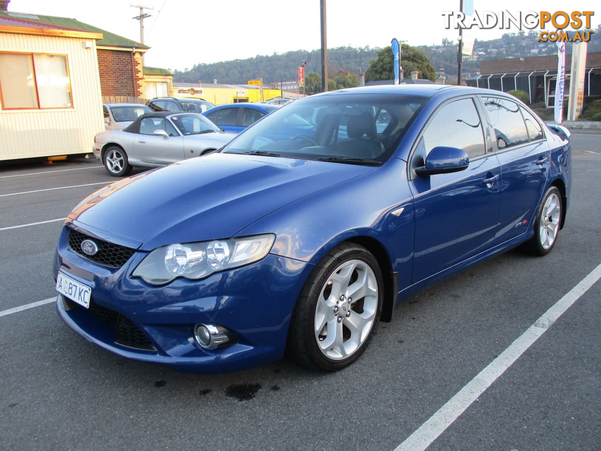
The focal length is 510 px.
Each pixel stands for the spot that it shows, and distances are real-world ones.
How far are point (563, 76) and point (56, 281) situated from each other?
78.0ft

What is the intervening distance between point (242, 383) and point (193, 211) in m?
0.97

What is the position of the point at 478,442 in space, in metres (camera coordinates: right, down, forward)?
(0.79, 0.97, 2.28)

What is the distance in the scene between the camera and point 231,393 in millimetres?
2672

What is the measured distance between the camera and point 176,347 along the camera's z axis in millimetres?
2408

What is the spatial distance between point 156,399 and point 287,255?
1.01m

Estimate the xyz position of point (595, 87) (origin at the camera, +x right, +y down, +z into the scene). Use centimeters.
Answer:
(2301, -1078, 3981)

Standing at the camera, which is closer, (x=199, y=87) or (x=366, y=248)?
(x=366, y=248)

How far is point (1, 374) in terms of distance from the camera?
9.28 ft

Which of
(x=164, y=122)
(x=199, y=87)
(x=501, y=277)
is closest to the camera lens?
(x=501, y=277)

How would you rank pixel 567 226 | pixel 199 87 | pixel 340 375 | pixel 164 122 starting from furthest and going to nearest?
pixel 199 87 → pixel 164 122 → pixel 567 226 → pixel 340 375

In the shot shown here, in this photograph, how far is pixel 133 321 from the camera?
241 centimetres

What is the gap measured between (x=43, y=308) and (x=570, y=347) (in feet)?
11.7

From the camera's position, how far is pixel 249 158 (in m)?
3.51

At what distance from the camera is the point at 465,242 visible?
3602 mm

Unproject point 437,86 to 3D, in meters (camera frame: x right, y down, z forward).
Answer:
(1.06, -1.07, 3.93)

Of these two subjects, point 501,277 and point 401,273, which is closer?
point 401,273

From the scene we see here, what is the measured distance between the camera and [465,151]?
3564mm

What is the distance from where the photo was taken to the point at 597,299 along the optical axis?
152 inches

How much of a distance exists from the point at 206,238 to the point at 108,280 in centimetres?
53

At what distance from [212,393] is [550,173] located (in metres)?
3.61

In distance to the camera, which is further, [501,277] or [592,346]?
[501,277]

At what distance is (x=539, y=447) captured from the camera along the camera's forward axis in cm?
224
